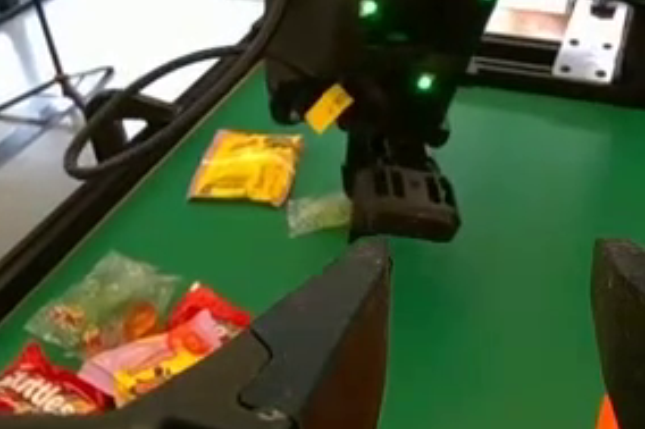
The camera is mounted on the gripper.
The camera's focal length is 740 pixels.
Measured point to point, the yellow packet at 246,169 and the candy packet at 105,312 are 15.1 centimeters apart.
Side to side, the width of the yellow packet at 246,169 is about 7.3 centimeters.
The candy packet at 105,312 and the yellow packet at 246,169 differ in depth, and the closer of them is the candy packet.
